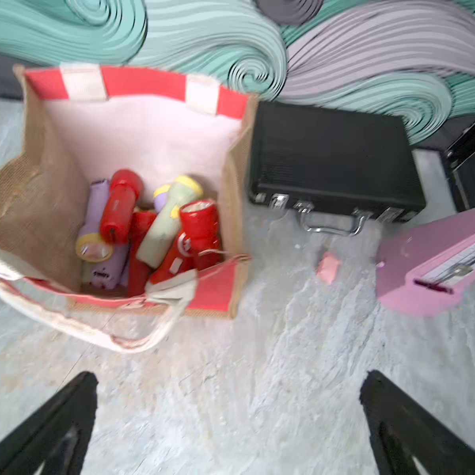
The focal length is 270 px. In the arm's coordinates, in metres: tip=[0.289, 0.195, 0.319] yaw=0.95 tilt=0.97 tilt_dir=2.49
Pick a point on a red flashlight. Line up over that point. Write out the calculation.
Red flashlight: at (125, 180)
Spot straight below the gripper: (213, 391)
Offset right in the image ≈ -0.138 m
Offset up in the image ≈ 0.254 m
Image right, in the arm's axes = (cos(yaw), sin(yaw)) = (cos(0.95), sin(0.95)) = (0.582, 0.813)
Image up, in the arm's axes = (-sin(yaw), cos(yaw)) = (-0.813, 0.582)
Move = offset right × image right + offset up × image up = -0.138 × (0.582, 0.813) + 0.254 × (-0.813, 0.582) = (-0.287, 0.036) m
New position = tip + move = (0.289, 0.195) + (-0.287, 0.036) = (0.002, 0.231) m
Distance to move = √((-0.287)² + 0.036²) = 0.289 m
Lined up before moving (within 0.02 m)? 0.289 ≥ 0.02, so no
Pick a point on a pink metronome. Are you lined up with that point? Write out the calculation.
Pink metronome: at (431, 261)
Spot straight below the gripper: (213, 391)
Offset right in the image ≈ 0.283 m
Offset up in the image ≈ 0.144 m
Image right, in the arm's axes = (cos(yaw), sin(yaw)) = (cos(0.95), sin(0.95)) = (0.582, 0.813)
Image up, in the arm's axes = (-sin(yaw), cos(yaw)) = (-0.813, 0.582)
Move = offset right × image right + offset up × image up = 0.283 × (0.582, 0.813) + 0.144 × (-0.813, 0.582) = (0.048, 0.314) m
New position = tip + move = (0.289, 0.195) + (0.048, 0.314) = (0.337, 0.509) m
Distance to move = √(0.048² + 0.314²) = 0.318 m
Lined up (within 0.02 m)? 0.318 ≥ 0.02, so no
